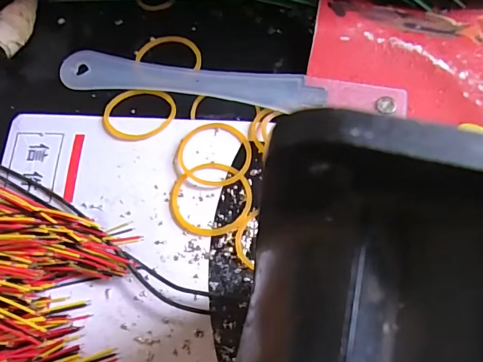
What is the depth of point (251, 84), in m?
0.184
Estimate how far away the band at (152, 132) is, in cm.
18.2
